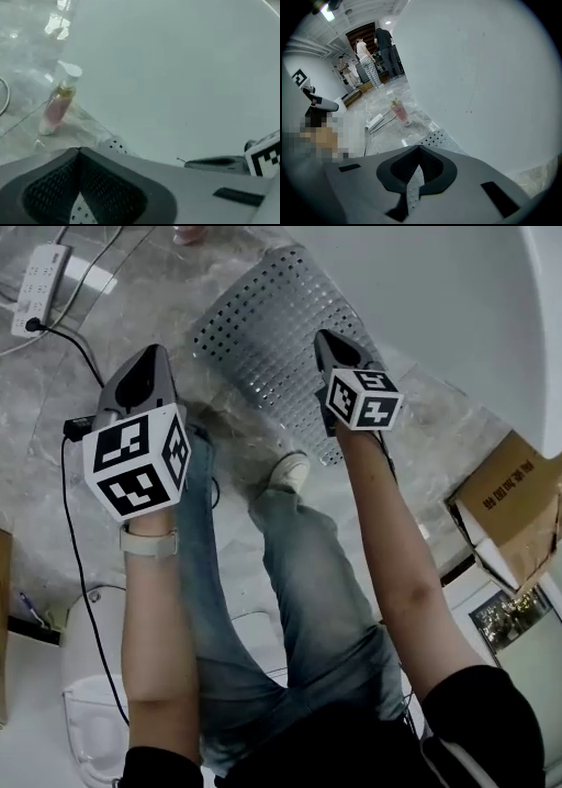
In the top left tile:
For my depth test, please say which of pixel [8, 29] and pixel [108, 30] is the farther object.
Pixel [8, 29] is the farther one.

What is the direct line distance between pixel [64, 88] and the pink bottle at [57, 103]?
My estimate is 4.6 cm.

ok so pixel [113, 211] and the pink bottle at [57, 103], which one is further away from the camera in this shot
Farther: the pink bottle at [57, 103]

